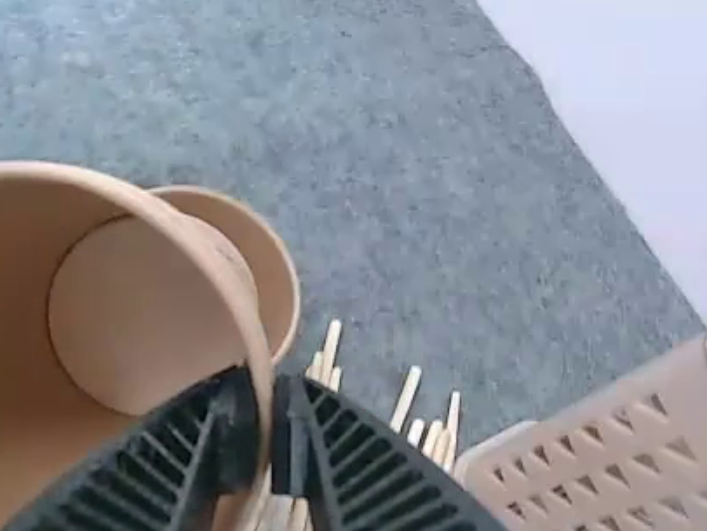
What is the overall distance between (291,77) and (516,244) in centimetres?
15.0

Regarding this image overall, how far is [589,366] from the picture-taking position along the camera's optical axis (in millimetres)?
407

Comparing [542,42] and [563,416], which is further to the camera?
[542,42]

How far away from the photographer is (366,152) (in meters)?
0.410

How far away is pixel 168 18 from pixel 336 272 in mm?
159

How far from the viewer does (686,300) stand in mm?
459

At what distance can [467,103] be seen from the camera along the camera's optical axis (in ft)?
1.501

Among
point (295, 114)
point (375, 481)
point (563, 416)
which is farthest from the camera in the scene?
point (295, 114)

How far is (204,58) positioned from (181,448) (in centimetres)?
31.9

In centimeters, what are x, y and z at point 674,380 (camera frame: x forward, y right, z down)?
(25.6, 10.2, 3.6)

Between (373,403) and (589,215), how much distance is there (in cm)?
18.9

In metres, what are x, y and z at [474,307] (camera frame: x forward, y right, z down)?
(0.394, 0.060, 0.021)

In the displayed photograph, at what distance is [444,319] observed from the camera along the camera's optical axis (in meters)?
0.383

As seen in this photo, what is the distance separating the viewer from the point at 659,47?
18.31 inches

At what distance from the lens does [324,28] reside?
1.437ft

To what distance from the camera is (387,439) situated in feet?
0.358

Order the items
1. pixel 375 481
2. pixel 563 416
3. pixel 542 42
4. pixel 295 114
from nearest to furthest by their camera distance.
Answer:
pixel 375 481 < pixel 563 416 < pixel 295 114 < pixel 542 42

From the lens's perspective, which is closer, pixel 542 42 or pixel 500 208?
pixel 500 208

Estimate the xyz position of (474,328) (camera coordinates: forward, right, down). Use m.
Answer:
(0.388, 0.059, 0.031)

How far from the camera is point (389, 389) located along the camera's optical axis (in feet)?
1.163

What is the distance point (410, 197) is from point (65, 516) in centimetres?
33.1

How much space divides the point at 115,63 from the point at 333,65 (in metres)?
0.118

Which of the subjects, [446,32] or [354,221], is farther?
[446,32]
